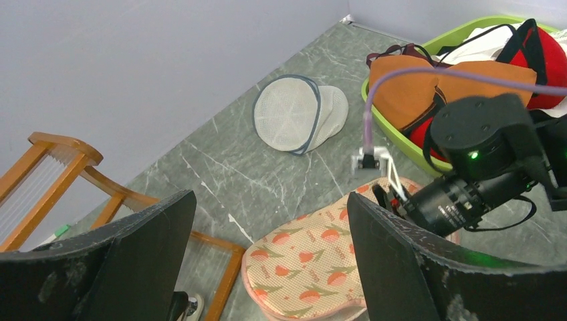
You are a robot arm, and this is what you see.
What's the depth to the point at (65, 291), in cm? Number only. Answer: 6.1
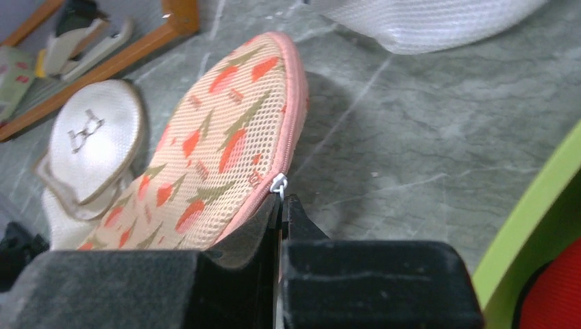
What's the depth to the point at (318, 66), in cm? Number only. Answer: 25.1
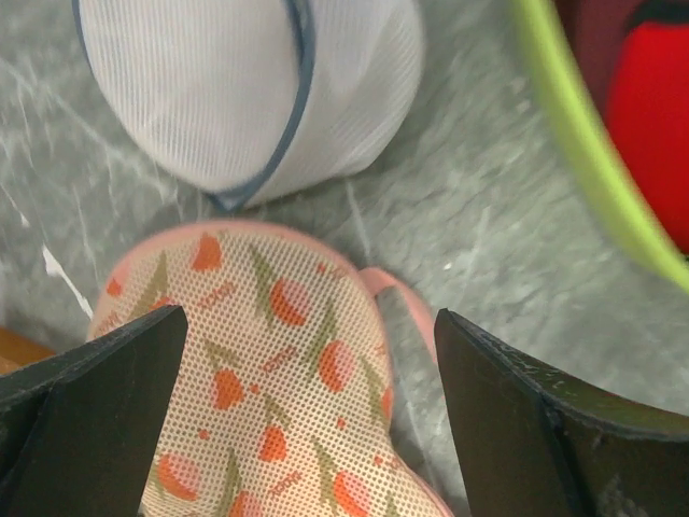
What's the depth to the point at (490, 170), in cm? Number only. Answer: 31.2
